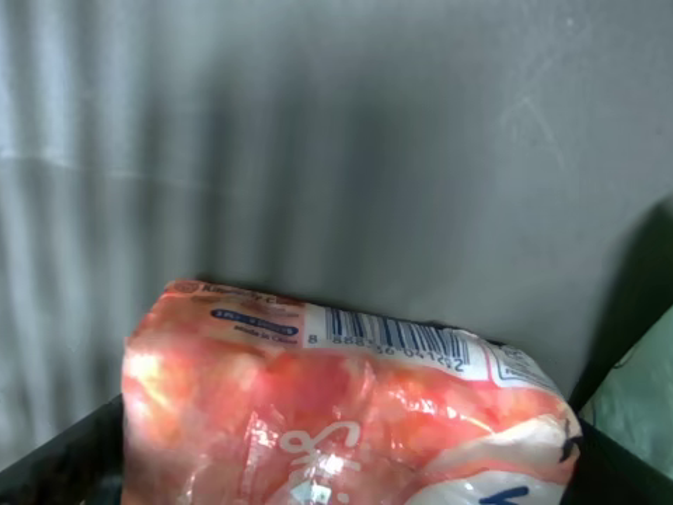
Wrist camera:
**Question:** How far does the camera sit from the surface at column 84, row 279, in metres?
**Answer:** 0.094 metres

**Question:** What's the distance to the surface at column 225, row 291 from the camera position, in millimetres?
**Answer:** 91 millimetres

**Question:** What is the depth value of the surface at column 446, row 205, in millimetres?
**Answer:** 85 millimetres

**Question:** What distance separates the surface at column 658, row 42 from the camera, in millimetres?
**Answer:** 73 millimetres

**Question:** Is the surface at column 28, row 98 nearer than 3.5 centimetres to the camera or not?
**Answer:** Nope

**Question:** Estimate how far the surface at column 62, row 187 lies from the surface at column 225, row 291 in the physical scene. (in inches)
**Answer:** 1.5 inches

